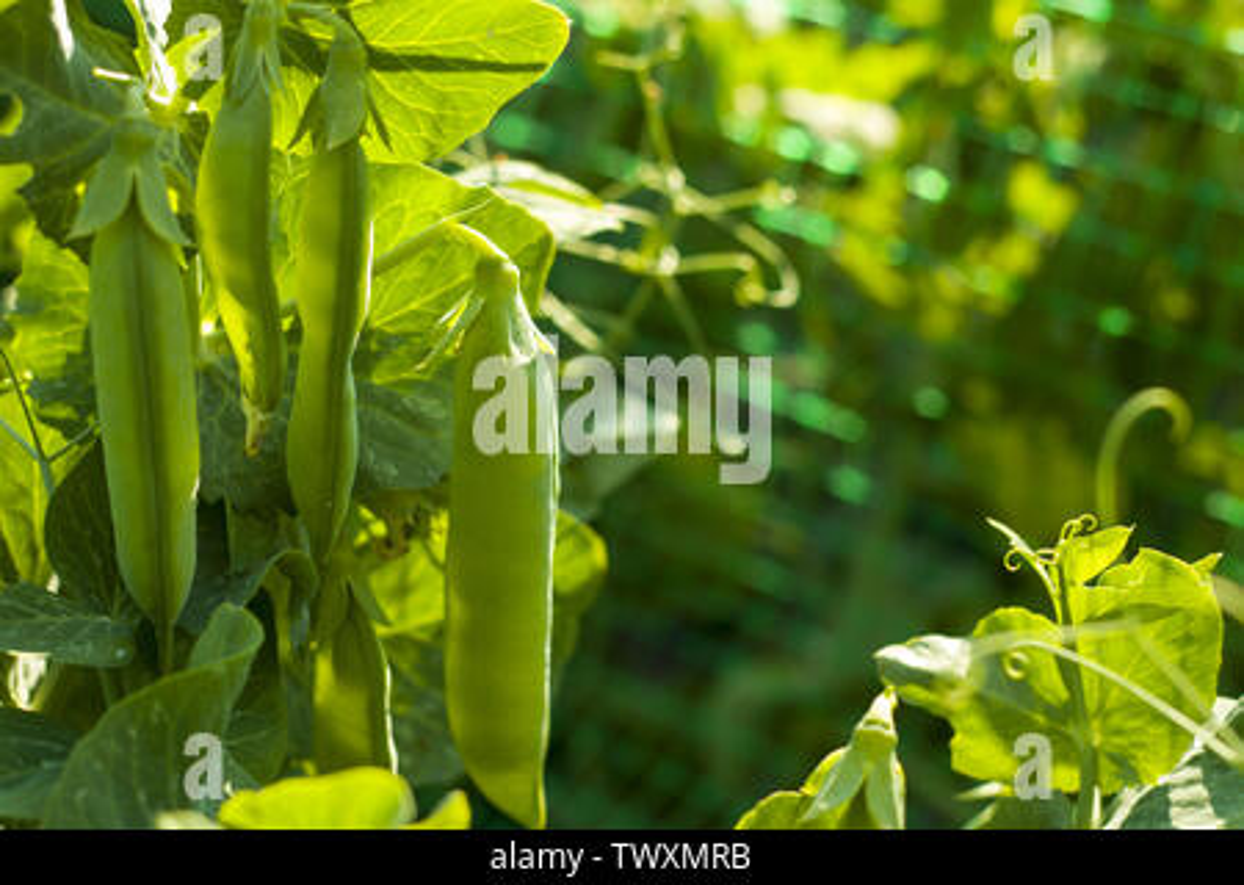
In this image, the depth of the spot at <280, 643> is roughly forty-one centimetres.
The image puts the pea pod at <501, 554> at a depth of thirty-nine centimetres.
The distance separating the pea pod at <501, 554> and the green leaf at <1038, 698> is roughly nine centimetres.
